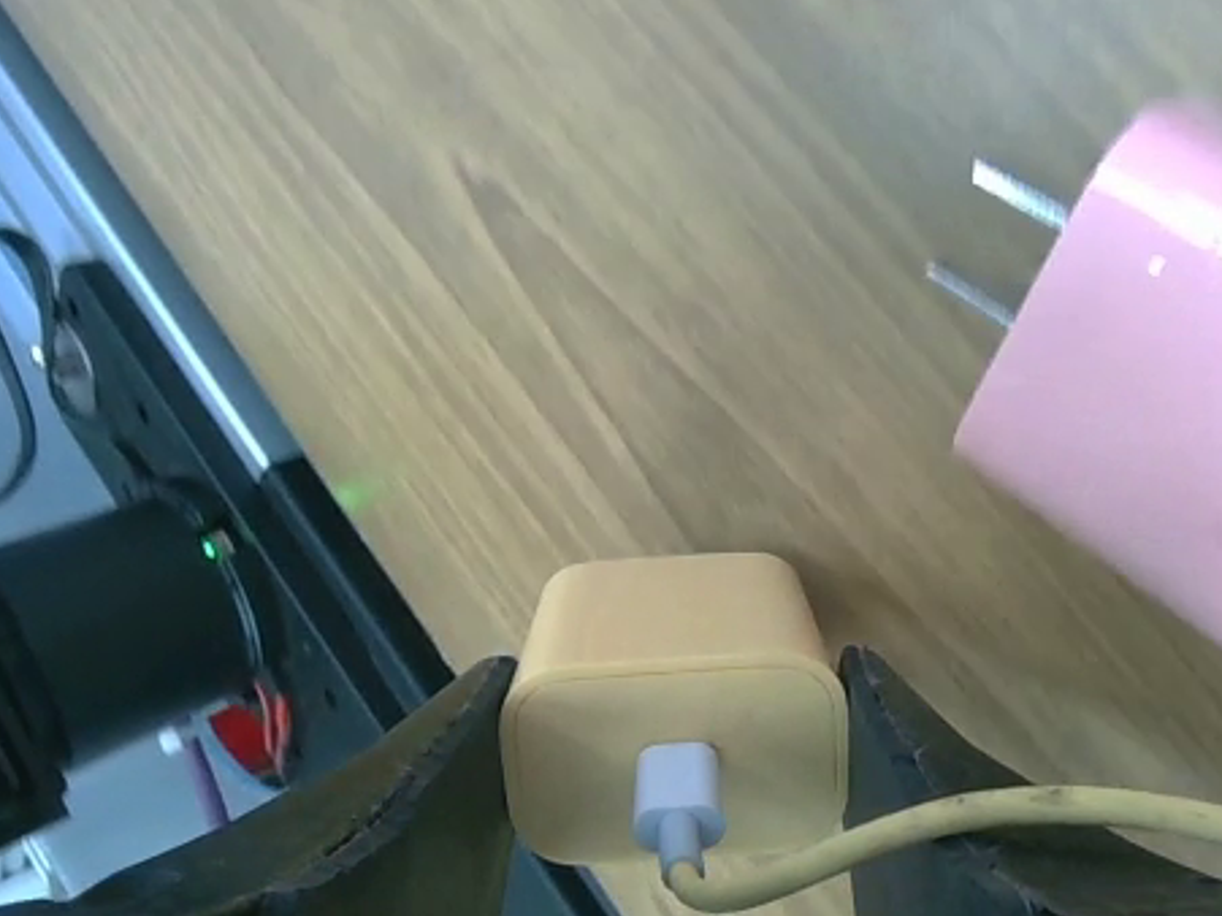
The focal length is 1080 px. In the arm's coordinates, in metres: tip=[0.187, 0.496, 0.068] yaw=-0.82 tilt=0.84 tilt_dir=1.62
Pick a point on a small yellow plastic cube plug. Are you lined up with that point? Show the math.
Small yellow plastic cube plug: pixel (651, 654)
Going straight down, the gripper lands at: (683, 677)
Offset right in the picture ≈ 0.007 m (measured in the arm's xy plane; from this camera angle, the point appears left of the landing spot)
Offset up in the picture ≈ 0.010 m
Picture right, in the arm's axes = (cos(yaw), sin(yaw)) = (cos(-0.82), sin(-0.82)) = (0.682, -0.731)
Picture up, in the arm's axes = (-sin(yaw), cos(yaw)) = (0.731, 0.682)
Move = offset right × picture right + offset up × picture up = 0.007 × (0.682, -0.731) + 0.010 × (0.731, 0.682) = (0.012, 0.002) m
New position = tip + move = (0.187, 0.496) + (0.012, 0.002) = (0.199, 0.498) m
Distance to move = √(0.012² + 0.002²) = 0.012 m
Lined up (within 0.02 m)? 0.012 < 0.02, so yes
